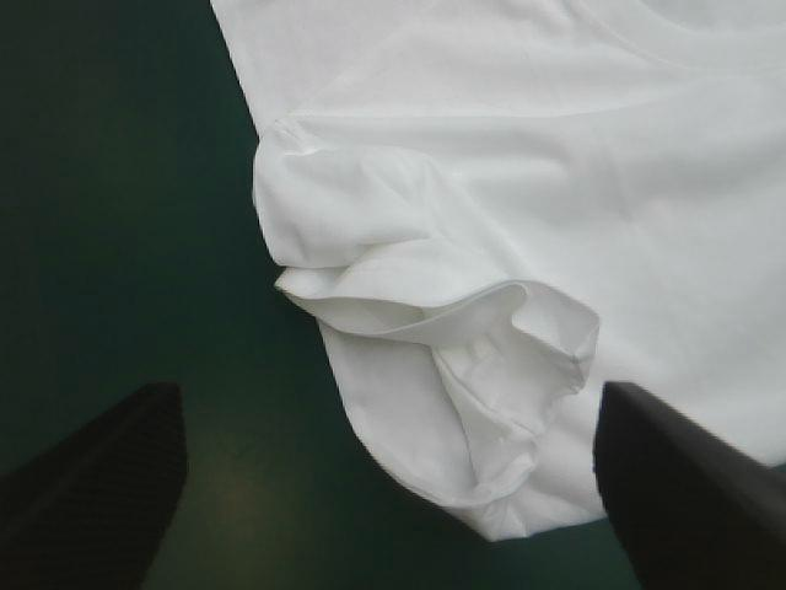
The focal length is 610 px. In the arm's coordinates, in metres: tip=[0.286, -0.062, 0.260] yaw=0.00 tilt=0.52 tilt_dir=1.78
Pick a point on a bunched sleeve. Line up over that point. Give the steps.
Bunched sleeve: pixel (455, 320)
Going straight down, the gripper lands at: (435, 379)
Error right in the image ≈ 0.011 m
Error up in the image ≈ 0.027 m
Image right, in the arm's axes = (cos(yaw), sin(yaw)) = (cos(0.00), sin(0.00)) = (1.000, 0.000)
Image up, in the arm's axes = (-sin(yaw), cos(yaw)) = (0.000, 1.000)
Move = error right × image right + error up × image up = 0.011 × (1.000, 0.000) + 0.027 × (0.000, 1.000) = (0.011, 0.027) m
New position = tip + move = (0.286, -0.062) + (0.011, 0.027) = (0.297, -0.035) m
Length of the move = √(0.011² + 0.027²) = 0.029 m
Lined up before moving (within 0.02 m)? 0.029 ≥ 0.02, so no
